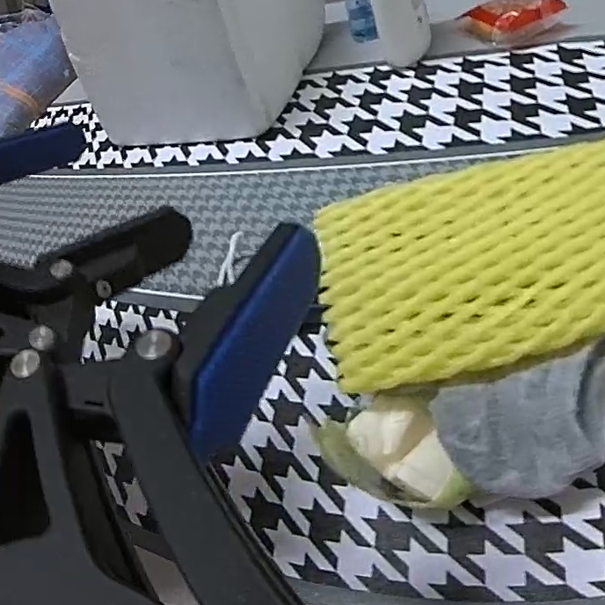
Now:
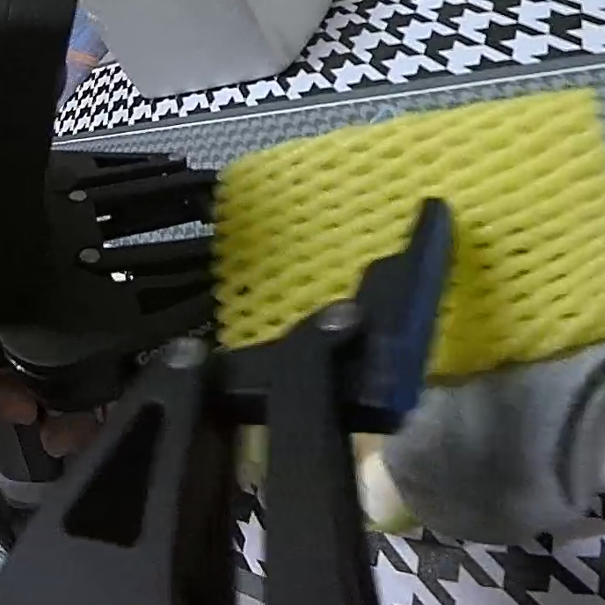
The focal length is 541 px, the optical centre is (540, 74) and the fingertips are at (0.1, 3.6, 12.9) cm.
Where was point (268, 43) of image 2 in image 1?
[253, 107]
